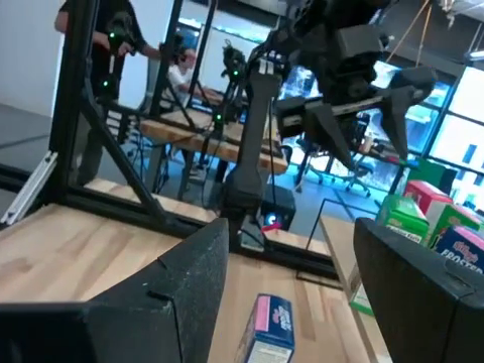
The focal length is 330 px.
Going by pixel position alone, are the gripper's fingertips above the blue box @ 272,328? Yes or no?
Yes.
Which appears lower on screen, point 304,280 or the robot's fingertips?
Point 304,280.
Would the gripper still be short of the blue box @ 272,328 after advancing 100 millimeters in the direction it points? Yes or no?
Yes.
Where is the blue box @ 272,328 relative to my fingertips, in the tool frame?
Left 6 millimeters, down 201 millimeters, forward 158 millimeters.
